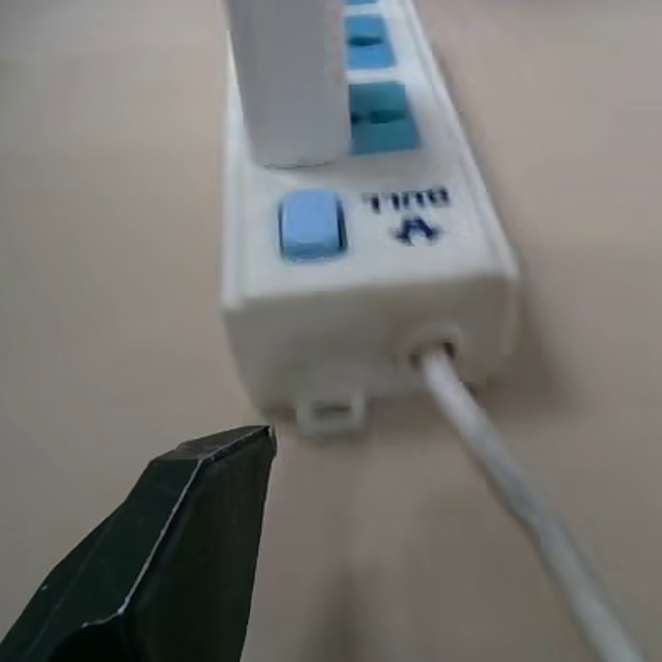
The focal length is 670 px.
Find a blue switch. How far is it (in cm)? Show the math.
Pixel: (313, 223)
Endpoints: (277, 227), (343, 222)
Size in pixels = √((343 - 277)² + (227 - 222)²) = 66 px
Real size ≈ 1.3 cm
Distance from the camera = focal length × real size / size in pixels = 670 × 1.3 / 66 = 13.2 cm
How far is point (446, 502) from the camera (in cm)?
13.6
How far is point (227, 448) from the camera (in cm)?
8.1
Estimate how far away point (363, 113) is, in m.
0.16
